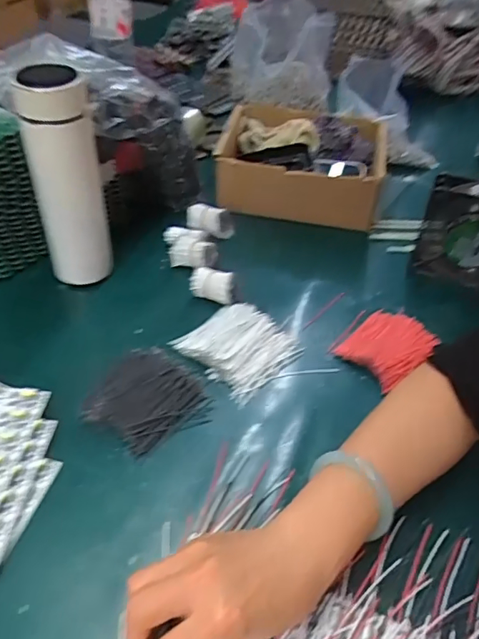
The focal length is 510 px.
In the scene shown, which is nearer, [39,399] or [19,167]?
[39,399]

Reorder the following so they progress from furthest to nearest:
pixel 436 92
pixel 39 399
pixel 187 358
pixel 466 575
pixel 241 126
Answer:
pixel 436 92 > pixel 241 126 > pixel 187 358 > pixel 39 399 > pixel 466 575

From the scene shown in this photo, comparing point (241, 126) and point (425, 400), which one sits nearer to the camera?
point (425, 400)

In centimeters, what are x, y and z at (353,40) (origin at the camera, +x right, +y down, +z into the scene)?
(23.1, -56.5, 103.7)

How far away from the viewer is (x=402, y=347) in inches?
20.94

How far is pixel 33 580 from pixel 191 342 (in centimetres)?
25.5

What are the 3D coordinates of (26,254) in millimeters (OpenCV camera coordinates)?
(-256, -78, 614)

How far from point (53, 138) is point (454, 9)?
1.390 metres

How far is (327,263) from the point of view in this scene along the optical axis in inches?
26.07

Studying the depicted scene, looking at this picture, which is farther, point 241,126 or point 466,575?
point 241,126

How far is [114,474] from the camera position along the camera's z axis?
1.424 ft

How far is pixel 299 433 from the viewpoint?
47.0 cm

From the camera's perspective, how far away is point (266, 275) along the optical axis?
2.090 ft

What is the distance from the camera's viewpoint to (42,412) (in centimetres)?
46.1

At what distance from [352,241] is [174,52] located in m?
0.728

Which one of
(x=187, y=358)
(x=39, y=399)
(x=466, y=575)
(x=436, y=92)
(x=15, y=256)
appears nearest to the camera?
(x=466, y=575)

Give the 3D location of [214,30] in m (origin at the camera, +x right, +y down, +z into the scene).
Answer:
(-0.058, -0.657, 1.163)

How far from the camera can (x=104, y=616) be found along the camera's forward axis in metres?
0.355

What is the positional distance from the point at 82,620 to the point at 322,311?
368mm

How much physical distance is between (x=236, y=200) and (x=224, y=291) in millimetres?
170

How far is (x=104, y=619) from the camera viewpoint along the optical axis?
0.354 metres

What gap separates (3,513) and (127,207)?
408 mm

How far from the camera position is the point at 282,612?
1.013 ft
